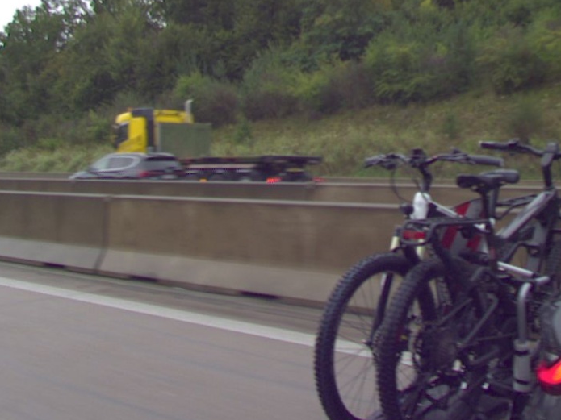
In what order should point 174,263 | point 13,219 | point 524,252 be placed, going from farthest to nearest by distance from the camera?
point 13,219 → point 174,263 → point 524,252

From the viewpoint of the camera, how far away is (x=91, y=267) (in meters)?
10.7

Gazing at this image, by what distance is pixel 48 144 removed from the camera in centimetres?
6015

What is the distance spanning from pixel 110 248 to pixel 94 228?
1.61ft

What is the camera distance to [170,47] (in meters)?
77.6

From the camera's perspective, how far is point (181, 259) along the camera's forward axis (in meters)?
9.64

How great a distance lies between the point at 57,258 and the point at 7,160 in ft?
181

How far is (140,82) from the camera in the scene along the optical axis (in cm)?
7664

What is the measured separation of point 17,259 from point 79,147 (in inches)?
1941

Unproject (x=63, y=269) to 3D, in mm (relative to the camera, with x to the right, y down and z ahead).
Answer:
(-2950, 771, 11106)

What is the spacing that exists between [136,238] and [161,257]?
0.48 metres

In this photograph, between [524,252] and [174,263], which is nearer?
[524,252]

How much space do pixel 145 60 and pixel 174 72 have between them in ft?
10.3

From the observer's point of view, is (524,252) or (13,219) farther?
(13,219)

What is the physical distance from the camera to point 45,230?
11708 millimetres

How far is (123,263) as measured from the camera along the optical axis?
33.8 feet

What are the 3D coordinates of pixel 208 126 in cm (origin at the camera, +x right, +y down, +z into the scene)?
(-256, -290, 2850)

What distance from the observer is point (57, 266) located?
11344mm

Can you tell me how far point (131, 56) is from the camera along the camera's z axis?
3107 inches

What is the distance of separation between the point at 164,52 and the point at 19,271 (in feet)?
217

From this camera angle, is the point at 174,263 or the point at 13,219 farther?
the point at 13,219

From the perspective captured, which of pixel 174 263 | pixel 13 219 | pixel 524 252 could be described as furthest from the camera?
pixel 13 219

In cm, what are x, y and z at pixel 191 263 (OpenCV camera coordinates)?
(-104, 59, 950)
